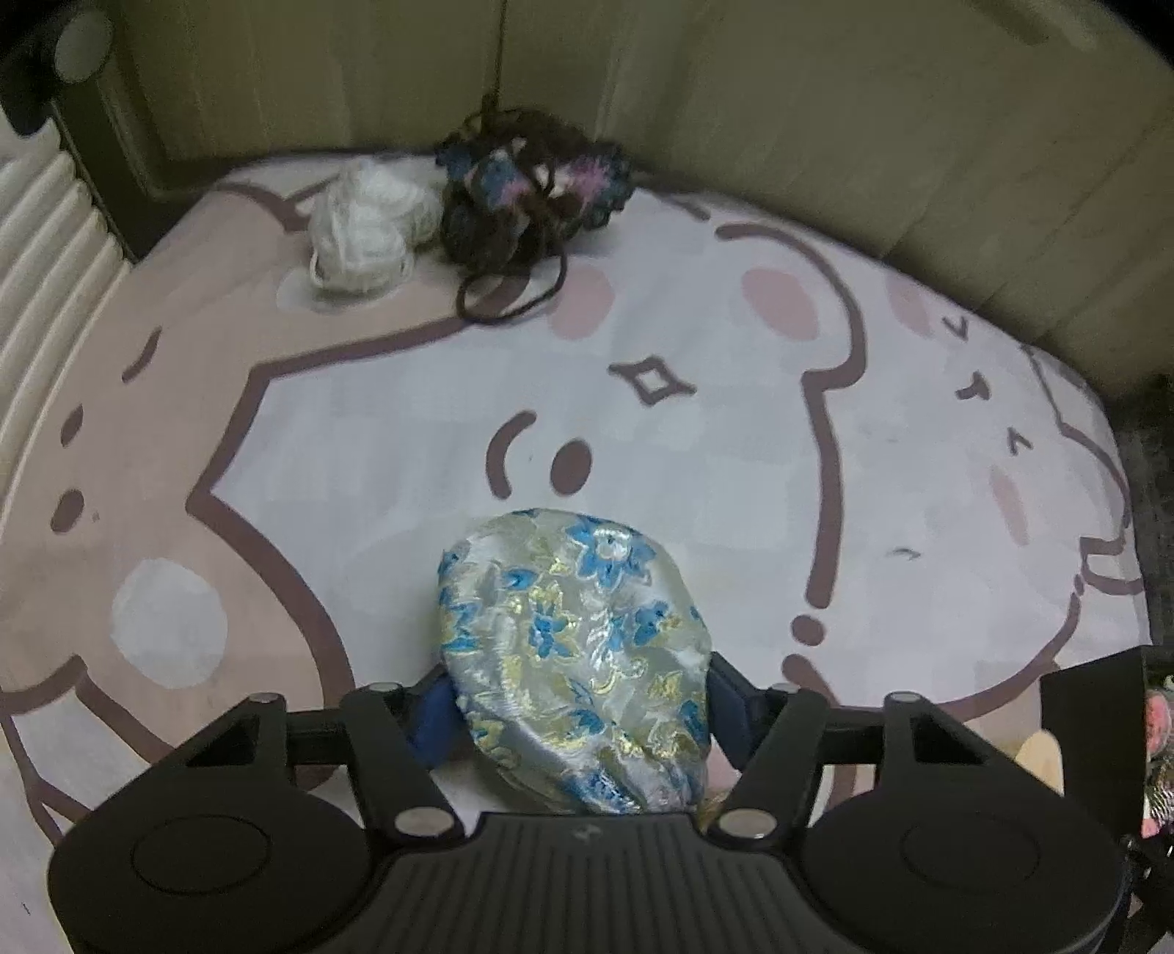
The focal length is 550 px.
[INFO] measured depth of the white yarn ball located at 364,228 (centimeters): 19.0
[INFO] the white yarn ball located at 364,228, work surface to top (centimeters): 4.6
